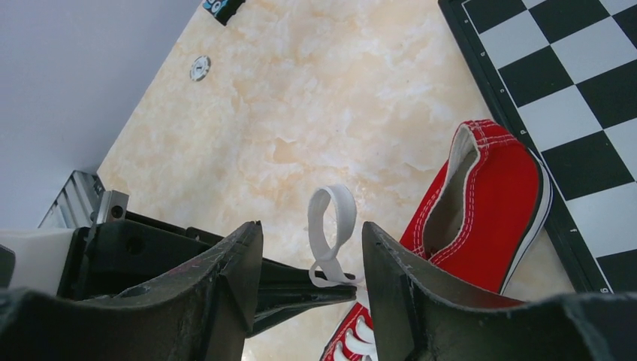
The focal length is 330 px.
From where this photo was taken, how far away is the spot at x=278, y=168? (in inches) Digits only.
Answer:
13.9
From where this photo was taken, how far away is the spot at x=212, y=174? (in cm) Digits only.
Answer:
40.6
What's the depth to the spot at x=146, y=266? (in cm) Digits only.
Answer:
14.0
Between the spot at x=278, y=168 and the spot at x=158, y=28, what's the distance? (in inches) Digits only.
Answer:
15.5
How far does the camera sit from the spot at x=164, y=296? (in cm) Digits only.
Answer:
6.6
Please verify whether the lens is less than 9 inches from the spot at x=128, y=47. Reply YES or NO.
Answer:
NO
